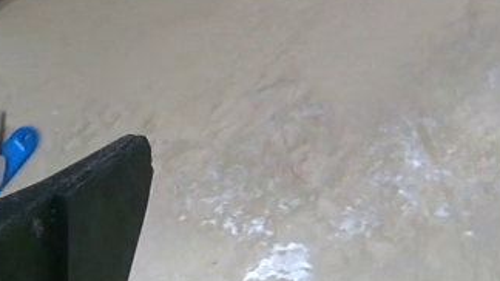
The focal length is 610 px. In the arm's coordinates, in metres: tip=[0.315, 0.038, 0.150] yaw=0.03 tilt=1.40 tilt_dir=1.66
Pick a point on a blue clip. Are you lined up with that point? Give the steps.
Blue clip: at (19, 145)
Where the gripper would land if lowered vertically: (435, 262)
Error right in the image: about -0.243 m
Error up in the image: about 0.082 m
Image right, in the arm's axes = (cos(yaw), sin(yaw)) = (cos(0.03), sin(0.03)) = (1.000, 0.030)
Image up, in the arm's axes = (-sin(yaw), cos(yaw)) = (-0.030, 1.000)
Move = error right * image right + error up * image up = -0.243 * (1.000, 0.030) + 0.082 * (-0.030, 1.000) = (-0.245, 0.075) m
Goal = tip + move = (0.315, 0.038) + (-0.245, 0.075) = (0.070, 0.113) m
Distance to move = sqrt((-0.245)^2 + 0.075^2) = 0.256 m
Lined up (within 0.02 m)? 0.256 >= 0.02, so no
